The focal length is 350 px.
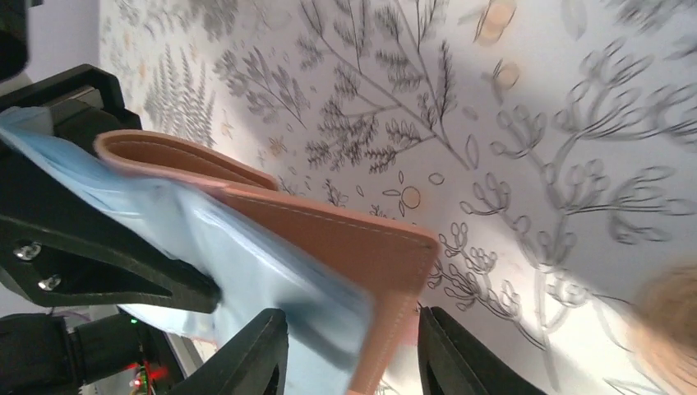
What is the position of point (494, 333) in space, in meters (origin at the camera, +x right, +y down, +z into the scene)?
(0.051, 0.047, 0.123)

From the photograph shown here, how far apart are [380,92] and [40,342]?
0.392 metres

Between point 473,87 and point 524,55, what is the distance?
0.018 metres

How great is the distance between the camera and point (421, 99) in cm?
13.5

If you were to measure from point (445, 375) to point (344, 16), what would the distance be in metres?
0.147

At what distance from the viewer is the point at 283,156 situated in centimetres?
20.0

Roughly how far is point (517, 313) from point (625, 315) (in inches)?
1.16

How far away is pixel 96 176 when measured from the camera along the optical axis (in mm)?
98

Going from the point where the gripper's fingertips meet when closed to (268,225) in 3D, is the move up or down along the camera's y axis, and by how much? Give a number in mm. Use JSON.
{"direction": "up", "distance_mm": 28}

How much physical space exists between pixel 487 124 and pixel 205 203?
0.092m

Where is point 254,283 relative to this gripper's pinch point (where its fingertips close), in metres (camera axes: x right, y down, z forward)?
(-0.029, -0.011, 0.003)

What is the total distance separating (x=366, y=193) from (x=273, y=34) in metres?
0.109

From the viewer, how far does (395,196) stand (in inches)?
5.81

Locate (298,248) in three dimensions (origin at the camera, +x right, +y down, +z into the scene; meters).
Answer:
(-0.013, 0.012, 0.091)

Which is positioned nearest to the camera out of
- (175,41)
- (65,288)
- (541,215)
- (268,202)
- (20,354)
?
(268,202)

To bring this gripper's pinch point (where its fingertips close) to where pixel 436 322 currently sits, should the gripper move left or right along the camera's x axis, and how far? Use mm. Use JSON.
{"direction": "right", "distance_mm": 18}

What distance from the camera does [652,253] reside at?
3.59 inches

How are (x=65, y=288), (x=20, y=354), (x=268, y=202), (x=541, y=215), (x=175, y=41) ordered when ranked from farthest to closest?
(x=20, y=354) > (x=175, y=41) > (x=65, y=288) > (x=541, y=215) > (x=268, y=202)

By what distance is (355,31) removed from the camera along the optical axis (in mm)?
154

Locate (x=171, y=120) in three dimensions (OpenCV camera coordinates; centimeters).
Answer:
(-15.8, -7.1, 31.1)

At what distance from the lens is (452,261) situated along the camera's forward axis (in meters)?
0.132

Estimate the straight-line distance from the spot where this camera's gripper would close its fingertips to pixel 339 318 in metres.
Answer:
0.005

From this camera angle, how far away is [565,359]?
0.355 feet

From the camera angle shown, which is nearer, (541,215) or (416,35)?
(541,215)

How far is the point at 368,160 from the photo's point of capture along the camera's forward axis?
15.6 centimetres

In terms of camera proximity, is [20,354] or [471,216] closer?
[471,216]
